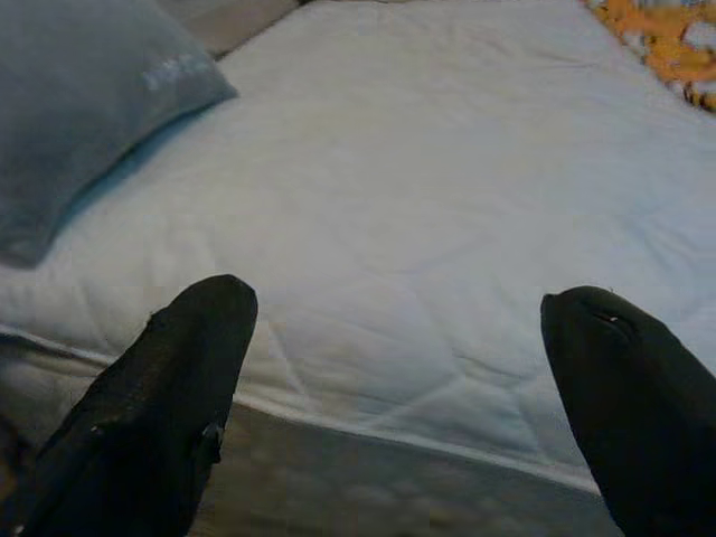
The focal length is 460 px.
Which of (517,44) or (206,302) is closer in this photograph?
(206,302)

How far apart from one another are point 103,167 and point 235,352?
465 mm

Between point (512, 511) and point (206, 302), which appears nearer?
point (206, 302)

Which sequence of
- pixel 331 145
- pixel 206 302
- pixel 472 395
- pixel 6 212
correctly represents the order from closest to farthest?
pixel 206 302 < pixel 472 395 < pixel 6 212 < pixel 331 145

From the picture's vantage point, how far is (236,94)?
2.190 feet

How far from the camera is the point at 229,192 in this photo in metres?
0.465

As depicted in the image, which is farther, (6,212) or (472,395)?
(6,212)

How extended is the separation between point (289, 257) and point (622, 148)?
38.9cm

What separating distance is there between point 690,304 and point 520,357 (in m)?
0.135

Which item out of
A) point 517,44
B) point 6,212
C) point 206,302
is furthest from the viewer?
point 517,44

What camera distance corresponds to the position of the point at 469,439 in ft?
1.034

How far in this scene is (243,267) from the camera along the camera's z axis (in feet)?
1.266

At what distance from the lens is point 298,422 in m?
0.341

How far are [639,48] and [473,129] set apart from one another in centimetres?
41.2

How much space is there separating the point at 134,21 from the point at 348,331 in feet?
1.458

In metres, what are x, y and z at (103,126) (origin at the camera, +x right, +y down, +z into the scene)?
(-0.265, -0.144, 0.460)

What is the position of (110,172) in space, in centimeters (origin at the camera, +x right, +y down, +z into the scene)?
(-28.1, -10.6, 50.1)

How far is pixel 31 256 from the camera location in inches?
16.02

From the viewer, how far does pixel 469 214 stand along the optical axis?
42.2 centimetres

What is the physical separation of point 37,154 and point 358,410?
36.3 cm

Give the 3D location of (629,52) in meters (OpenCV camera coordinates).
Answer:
(0.437, -0.357, 0.744)

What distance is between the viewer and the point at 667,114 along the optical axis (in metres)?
0.559

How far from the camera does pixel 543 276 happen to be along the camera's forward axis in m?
0.359
